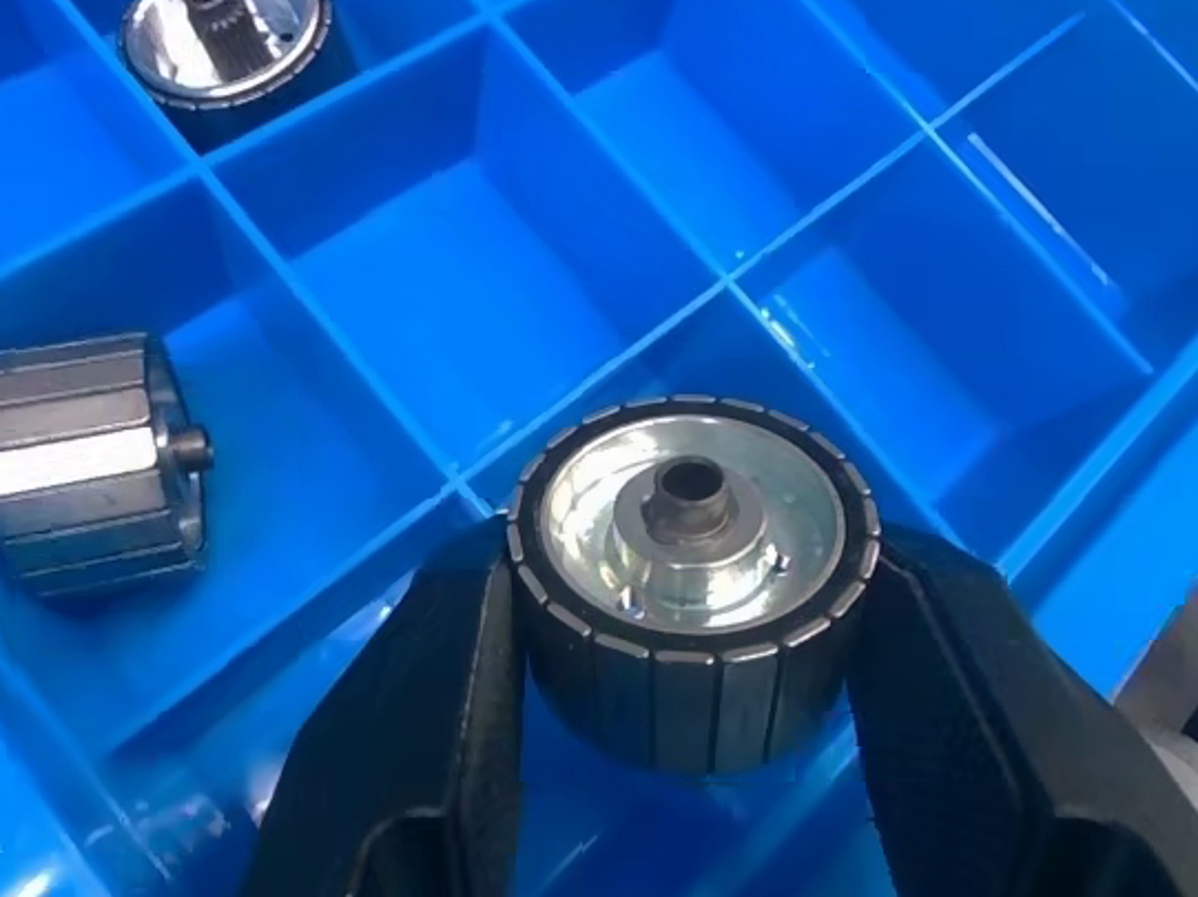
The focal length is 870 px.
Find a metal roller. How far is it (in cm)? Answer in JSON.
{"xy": [91, 457], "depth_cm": 10.5}
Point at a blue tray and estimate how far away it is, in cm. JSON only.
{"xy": [933, 196], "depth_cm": 15.2}
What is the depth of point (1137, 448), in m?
0.128
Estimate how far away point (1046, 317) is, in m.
0.147
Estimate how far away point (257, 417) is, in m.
0.137
